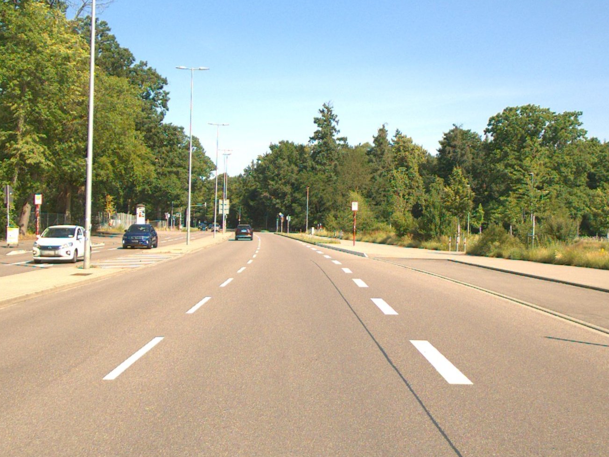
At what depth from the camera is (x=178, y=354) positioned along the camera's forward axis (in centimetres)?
893

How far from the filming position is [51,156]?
5684 centimetres

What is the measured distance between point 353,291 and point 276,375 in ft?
31.4

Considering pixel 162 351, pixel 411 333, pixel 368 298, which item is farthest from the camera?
pixel 368 298

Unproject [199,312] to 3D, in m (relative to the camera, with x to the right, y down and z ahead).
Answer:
(-1.82, 1.38, 13.01)

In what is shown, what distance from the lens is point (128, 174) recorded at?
7327 centimetres

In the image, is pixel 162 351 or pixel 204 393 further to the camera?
pixel 162 351

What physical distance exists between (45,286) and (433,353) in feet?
35.6

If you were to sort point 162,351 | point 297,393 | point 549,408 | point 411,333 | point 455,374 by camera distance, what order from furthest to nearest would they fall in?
point 411,333 > point 162,351 > point 455,374 > point 297,393 > point 549,408

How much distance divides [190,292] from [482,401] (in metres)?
11.3

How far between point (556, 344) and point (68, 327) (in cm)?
699

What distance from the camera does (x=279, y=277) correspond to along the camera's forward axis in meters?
21.5

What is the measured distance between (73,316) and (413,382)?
724cm

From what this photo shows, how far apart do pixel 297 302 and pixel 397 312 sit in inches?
93.5

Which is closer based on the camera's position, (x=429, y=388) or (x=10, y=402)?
(x=10, y=402)

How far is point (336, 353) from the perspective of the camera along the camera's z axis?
895 centimetres

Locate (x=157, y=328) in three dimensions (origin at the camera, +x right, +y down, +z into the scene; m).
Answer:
(-2.15, 1.41, 11.15)

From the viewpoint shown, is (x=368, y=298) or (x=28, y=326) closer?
(x=28, y=326)

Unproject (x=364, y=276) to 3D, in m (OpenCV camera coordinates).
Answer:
(1.78, 1.36, 22.34)

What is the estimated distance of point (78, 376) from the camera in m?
7.57

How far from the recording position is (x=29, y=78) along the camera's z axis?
154ft

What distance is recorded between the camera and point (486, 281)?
20.8 metres

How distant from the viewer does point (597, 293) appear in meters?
17.4
